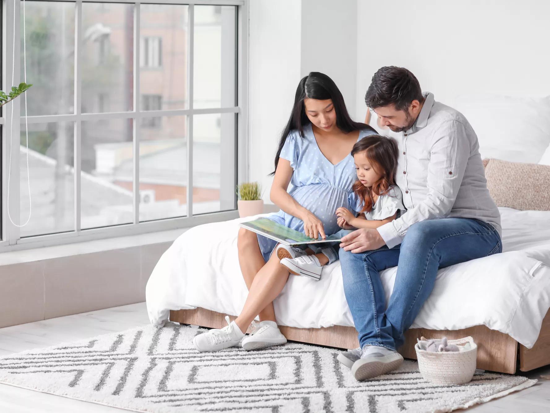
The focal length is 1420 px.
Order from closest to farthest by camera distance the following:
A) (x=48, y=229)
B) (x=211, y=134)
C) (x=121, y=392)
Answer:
(x=121, y=392), (x=48, y=229), (x=211, y=134)

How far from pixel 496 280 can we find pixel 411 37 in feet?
14.1

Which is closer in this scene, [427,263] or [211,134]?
[427,263]

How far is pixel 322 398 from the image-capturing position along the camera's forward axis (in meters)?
4.34

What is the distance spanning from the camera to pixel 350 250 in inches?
199

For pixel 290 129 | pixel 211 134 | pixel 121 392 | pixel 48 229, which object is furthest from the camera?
pixel 211 134

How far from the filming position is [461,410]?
4.22 meters

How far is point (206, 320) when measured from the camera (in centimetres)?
608

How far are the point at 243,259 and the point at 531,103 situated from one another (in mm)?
2441

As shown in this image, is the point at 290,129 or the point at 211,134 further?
the point at 211,134

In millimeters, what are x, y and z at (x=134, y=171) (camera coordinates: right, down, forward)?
(-771, -192, 7828)

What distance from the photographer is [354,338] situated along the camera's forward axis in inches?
208

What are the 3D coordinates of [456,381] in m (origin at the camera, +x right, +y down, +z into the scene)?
(0.58, 0.56, 4.57)

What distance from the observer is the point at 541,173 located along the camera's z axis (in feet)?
21.7

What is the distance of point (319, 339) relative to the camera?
5.46 metres

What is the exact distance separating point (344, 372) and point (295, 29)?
3.98m

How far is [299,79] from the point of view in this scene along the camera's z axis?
8466mm

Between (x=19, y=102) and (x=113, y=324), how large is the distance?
1196mm

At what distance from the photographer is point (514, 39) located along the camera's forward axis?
26.1ft

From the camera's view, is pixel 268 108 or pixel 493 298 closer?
pixel 493 298

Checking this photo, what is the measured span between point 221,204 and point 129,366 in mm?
3945

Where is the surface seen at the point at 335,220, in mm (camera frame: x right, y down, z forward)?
(231, 52, 5442)

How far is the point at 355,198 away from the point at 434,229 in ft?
2.35
